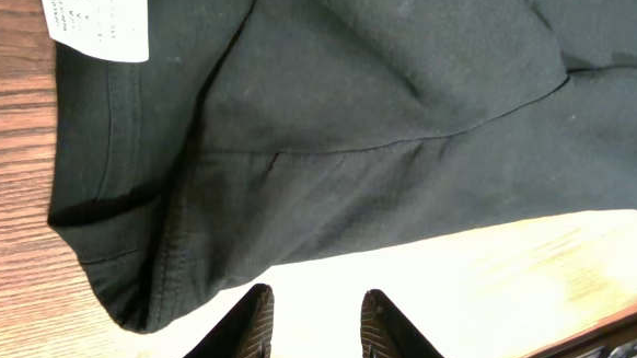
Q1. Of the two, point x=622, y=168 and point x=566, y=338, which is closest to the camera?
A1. point x=622, y=168

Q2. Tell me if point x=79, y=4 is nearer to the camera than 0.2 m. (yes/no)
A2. yes

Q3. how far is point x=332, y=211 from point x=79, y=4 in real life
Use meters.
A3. approximately 0.145 m

